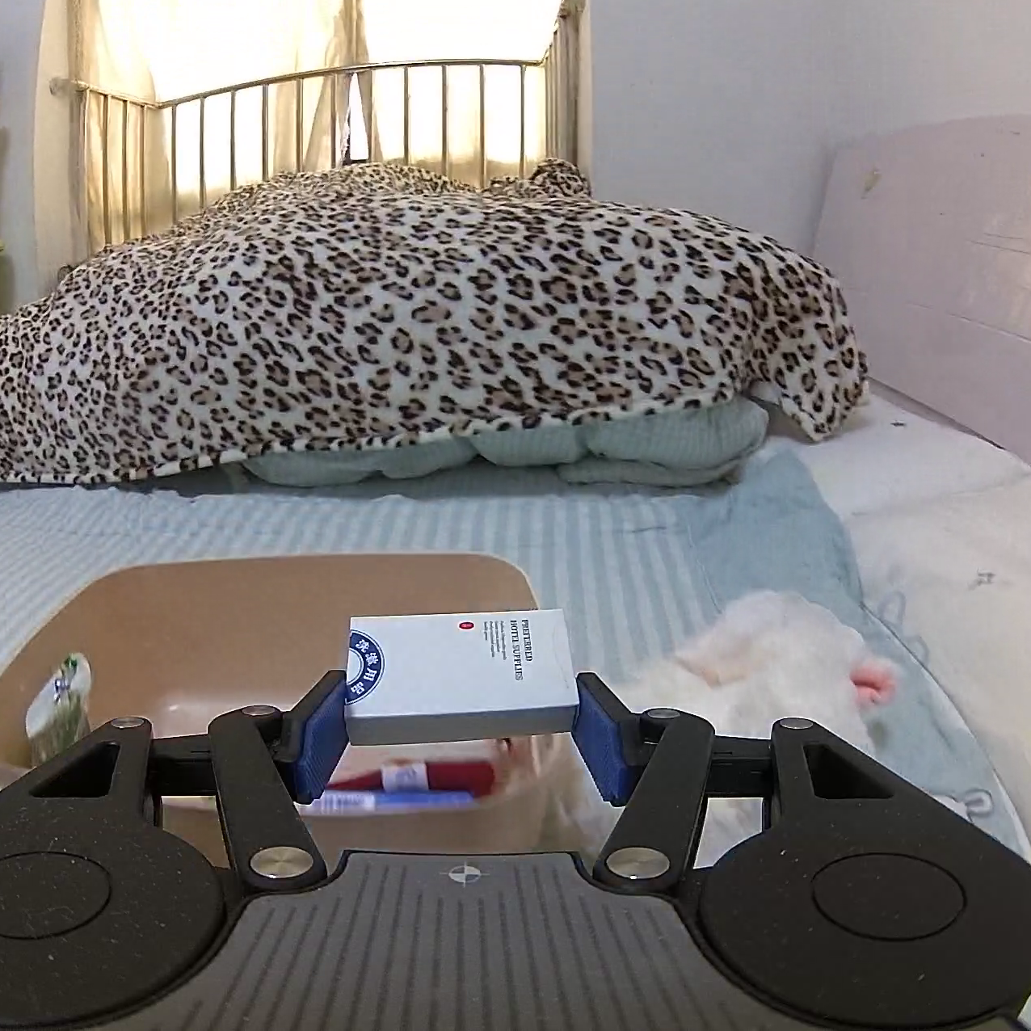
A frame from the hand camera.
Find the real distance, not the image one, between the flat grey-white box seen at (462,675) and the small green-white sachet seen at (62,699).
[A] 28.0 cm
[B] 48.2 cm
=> A
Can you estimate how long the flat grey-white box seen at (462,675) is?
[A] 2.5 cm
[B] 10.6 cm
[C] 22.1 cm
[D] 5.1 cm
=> D
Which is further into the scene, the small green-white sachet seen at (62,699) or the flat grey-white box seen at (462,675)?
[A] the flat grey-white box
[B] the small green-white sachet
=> B
